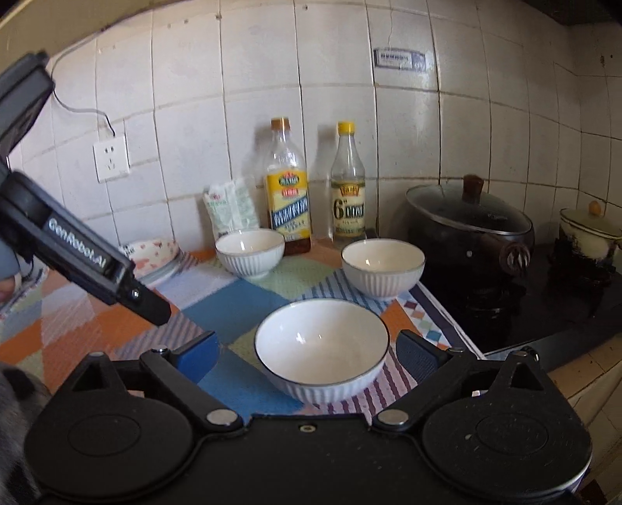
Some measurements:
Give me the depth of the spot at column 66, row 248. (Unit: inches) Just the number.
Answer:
3.6
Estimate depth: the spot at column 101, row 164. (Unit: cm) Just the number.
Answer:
50.1
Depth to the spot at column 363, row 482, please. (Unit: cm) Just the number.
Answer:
3.9
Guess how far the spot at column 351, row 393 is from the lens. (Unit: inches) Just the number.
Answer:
8.3
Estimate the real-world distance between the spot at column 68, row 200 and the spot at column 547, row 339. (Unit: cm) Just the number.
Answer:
105.1
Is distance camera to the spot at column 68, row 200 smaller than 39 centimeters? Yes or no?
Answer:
No
